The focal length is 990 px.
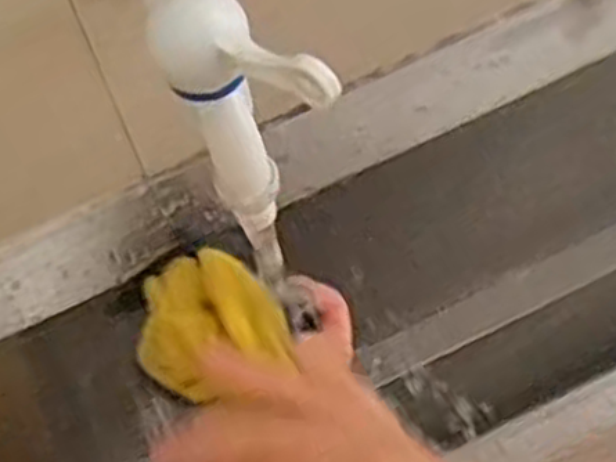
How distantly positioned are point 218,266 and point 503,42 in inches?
8.30

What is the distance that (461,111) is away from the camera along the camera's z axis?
0.534 m

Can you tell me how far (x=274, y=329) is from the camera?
42.0 centimetres

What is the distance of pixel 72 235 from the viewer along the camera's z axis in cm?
50.8

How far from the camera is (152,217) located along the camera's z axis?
0.519 meters

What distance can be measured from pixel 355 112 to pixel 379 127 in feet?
0.052

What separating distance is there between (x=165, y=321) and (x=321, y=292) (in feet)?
0.297

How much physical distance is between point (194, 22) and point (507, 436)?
25.08 inches

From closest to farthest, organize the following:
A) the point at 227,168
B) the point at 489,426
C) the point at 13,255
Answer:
the point at 227,168, the point at 13,255, the point at 489,426

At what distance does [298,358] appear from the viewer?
0.423m

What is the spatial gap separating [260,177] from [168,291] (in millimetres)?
104

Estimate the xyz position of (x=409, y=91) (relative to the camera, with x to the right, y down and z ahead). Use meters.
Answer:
(0.054, -0.074, 0.532)

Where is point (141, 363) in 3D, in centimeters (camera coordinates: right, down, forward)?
(-7.2, 5.7, 42.4)

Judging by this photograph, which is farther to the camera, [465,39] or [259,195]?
[465,39]

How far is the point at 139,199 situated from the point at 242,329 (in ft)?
0.435

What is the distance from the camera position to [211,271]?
43.1cm

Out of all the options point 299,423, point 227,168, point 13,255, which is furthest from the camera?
point 13,255

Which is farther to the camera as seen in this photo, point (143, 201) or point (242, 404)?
point (143, 201)

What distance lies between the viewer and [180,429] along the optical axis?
1.351 ft

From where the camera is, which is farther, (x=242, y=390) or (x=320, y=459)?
(x=242, y=390)

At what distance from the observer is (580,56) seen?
534 millimetres

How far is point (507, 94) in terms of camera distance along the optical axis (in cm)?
53.5

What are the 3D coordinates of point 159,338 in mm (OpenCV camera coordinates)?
(-64, 46, 424)
